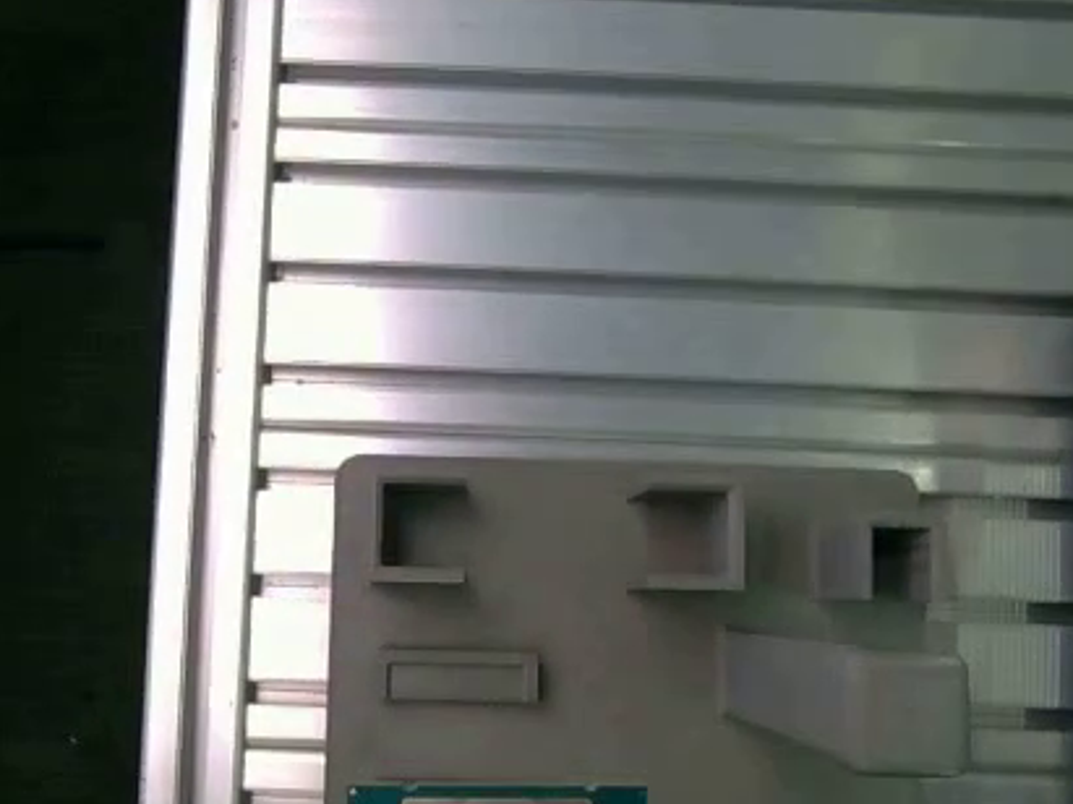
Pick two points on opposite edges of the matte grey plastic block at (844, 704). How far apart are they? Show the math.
Physical size ~ 2.8 cm
Opposite edges: (838, 761), (851, 647)
Size in pixels = sqrt((851 - 838)**2 + (761 - 647)**2) = 115 px
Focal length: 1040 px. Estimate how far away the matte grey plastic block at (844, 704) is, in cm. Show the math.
Distance from the camera = focal length * physical size / size in pixels = 1040 * 2.8 / 115 = 25.3 cm
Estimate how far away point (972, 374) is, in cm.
39.7
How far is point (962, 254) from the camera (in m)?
0.400
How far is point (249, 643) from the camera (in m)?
0.390
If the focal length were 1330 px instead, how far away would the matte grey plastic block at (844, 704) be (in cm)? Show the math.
Distance from the camera = focal length * physical size / size in pixels = 1330 * 2.8 / 115 = 32.4 cm
